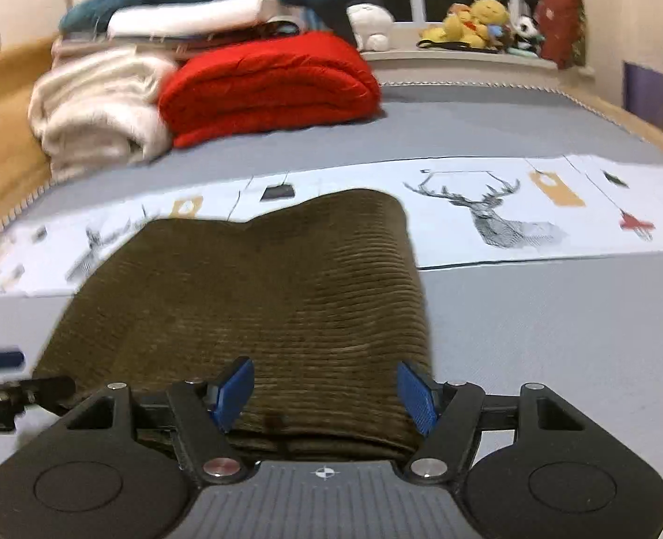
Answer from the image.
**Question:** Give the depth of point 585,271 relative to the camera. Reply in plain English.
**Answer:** The scene depth at point 585,271 is 0.31 m.

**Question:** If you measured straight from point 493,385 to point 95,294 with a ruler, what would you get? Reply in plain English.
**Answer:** A straight line from point 493,385 to point 95,294 would be 0.34 m long.

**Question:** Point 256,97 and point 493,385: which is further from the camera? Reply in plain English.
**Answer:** Of point 256,97 and point 493,385, the one with the larger depth is point 256,97.

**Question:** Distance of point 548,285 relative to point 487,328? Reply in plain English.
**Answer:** A straight line from point 487,328 to point 548,285 would be 0.09 m long.

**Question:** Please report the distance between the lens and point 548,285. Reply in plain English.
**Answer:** The camera is separated from point 548,285 by 0.31 m.

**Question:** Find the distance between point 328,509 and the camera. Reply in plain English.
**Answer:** The distance between the lens and point 328,509 is 0.05 m.

